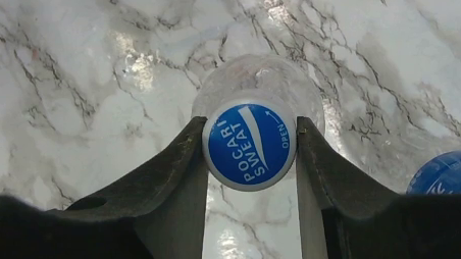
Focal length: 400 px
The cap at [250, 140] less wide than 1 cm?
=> No.
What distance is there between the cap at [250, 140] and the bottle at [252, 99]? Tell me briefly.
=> The distance of the cap at [250, 140] from the bottle at [252, 99] is about 1.2 cm.
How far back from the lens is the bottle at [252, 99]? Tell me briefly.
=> The camera sees the bottle at [252, 99] at a depth of 11.7 cm.
